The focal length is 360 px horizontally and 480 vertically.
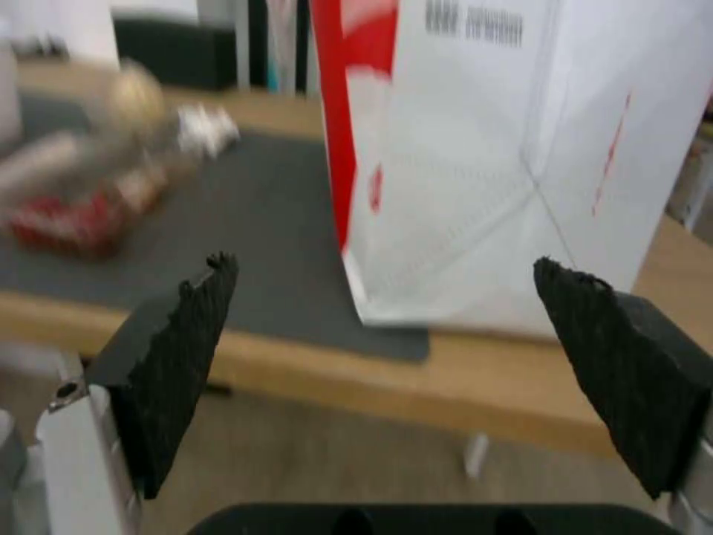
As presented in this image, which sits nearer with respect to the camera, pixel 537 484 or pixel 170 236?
pixel 170 236

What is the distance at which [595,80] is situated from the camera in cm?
19.9

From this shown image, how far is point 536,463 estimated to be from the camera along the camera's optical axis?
1226 mm

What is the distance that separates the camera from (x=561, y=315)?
11.0 centimetres

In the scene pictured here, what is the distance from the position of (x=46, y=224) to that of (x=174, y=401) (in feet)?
0.901

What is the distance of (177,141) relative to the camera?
0.507 m

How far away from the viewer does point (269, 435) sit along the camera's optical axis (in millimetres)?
1165

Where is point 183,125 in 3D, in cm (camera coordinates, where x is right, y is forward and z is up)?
(-25.6, 53.2, 15.7)

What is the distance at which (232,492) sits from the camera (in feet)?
3.342

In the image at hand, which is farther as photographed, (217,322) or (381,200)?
(381,200)

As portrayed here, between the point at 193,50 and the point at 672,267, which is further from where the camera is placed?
the point at 193,50

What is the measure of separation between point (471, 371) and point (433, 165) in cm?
11.0

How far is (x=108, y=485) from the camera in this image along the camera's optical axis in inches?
2.41

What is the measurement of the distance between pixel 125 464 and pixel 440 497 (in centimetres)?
116.4

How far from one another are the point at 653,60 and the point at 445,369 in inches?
6.98

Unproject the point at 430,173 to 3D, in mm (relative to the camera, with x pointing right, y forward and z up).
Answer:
(46, 229, 45)

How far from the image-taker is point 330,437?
1190mm

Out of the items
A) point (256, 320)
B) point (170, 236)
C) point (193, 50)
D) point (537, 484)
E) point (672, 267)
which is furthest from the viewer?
point (537, 484)

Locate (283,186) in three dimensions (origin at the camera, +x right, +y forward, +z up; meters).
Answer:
(-0.090, 0.445, 0.074)

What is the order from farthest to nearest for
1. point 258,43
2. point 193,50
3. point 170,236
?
point 258,43, point 193,50, point 170,236

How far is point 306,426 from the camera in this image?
3.971ft

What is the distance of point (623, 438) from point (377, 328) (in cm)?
19.2

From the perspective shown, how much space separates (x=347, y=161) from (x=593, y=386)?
0.195 m
